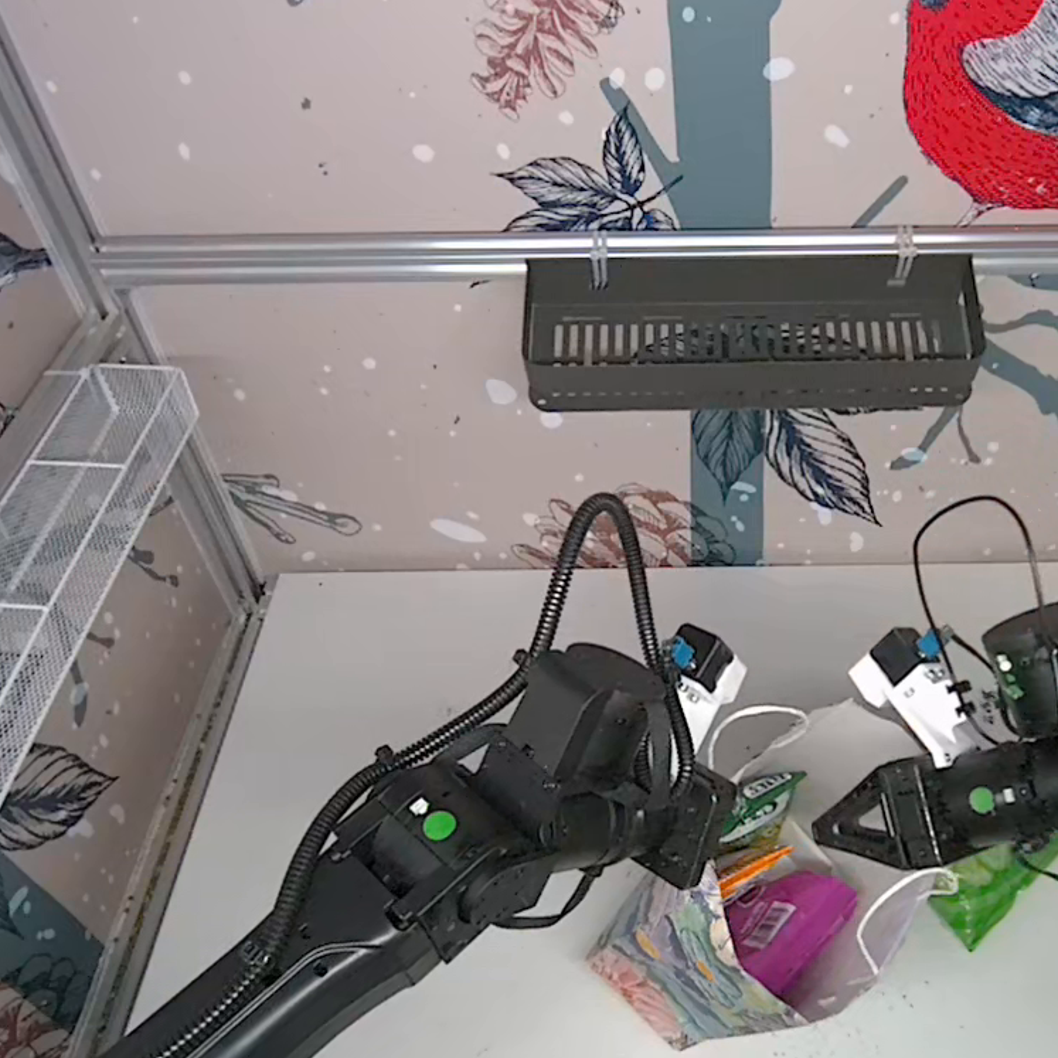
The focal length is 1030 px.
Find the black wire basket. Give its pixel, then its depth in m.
(660, 342), 1.067 m
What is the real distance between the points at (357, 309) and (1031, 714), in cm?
78.3
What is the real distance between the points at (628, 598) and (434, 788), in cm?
16.3
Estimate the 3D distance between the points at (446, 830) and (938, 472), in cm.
85.2
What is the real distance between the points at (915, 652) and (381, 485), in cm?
74.2
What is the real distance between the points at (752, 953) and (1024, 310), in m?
0.684
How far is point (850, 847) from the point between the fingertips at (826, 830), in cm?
3.9
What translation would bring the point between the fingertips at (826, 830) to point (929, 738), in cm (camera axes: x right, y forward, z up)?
5.4, -6.7, 6.7
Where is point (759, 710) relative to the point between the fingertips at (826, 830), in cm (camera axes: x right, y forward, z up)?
-4.9, -5.7, 8.4
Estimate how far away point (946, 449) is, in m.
1.154
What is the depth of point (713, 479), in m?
1.181
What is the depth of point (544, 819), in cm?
51.0
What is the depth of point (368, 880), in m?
0.468
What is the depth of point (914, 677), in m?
0.640
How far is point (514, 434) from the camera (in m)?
1.136
